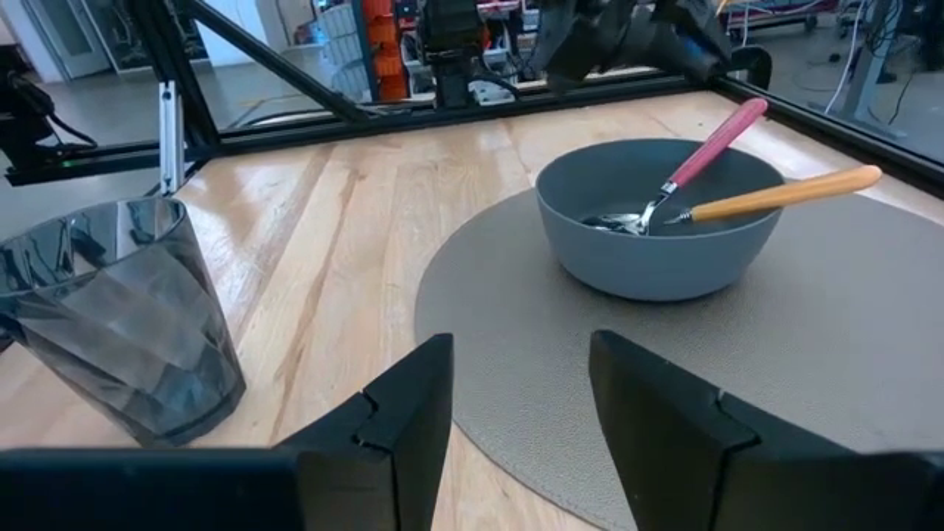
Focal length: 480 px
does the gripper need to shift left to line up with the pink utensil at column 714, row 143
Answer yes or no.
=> no
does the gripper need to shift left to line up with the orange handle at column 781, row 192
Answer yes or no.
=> no
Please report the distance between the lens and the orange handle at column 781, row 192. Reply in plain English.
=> Relative to the camera, the orange handle at column 781, row 192 sits at a depth of 10.9 in.
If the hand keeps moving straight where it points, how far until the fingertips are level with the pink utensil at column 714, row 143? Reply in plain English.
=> Along where the gripper points, the separation between its tips and the pink utensil at column 714, row 143 is 10.0 in.
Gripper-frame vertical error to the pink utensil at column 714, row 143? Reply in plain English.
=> Seen from the wrist camera, the pink utensil at column 714, row 143 sits off the gripper axis vertically, at 0.8 in up.
